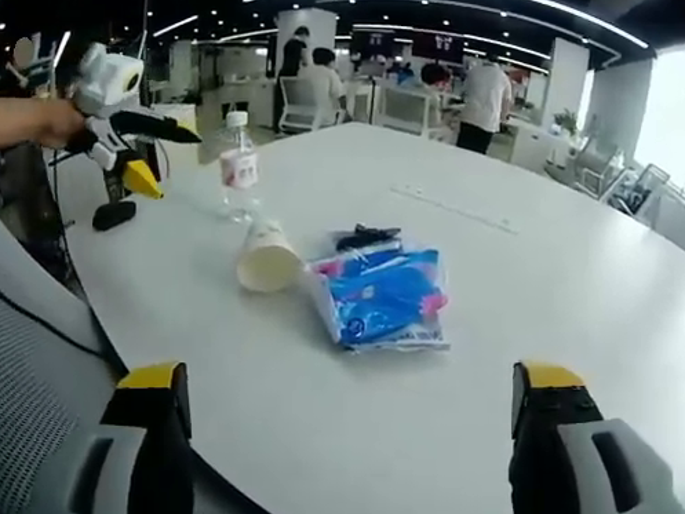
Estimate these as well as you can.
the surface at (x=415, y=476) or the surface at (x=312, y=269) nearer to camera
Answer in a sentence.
The surface at (x=415, y=476) is the nearer one.
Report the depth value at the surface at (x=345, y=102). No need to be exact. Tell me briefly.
About 274 cm.
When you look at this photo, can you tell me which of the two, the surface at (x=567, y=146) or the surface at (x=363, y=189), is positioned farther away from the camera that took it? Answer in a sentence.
My answer is the surface at (x=567, y=146).
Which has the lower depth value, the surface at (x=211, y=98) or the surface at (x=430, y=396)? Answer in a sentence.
The surface at (x=430, y=396) is the nearer one.
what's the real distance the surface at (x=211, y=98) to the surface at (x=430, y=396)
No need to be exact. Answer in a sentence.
I get 609 cm.
